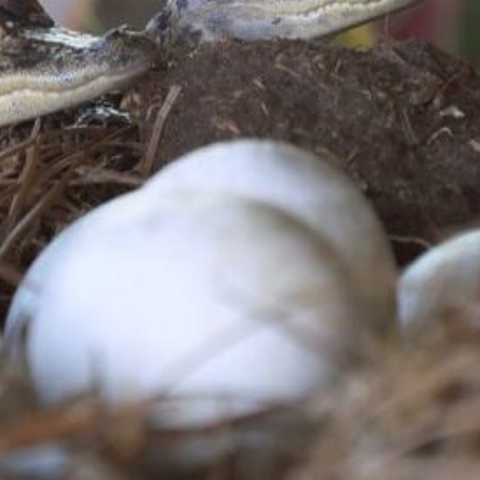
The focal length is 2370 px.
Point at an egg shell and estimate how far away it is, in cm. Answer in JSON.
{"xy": [188, 309], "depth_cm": 29.8}
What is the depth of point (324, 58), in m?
0.39
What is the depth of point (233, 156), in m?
0.33
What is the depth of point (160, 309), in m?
0.30
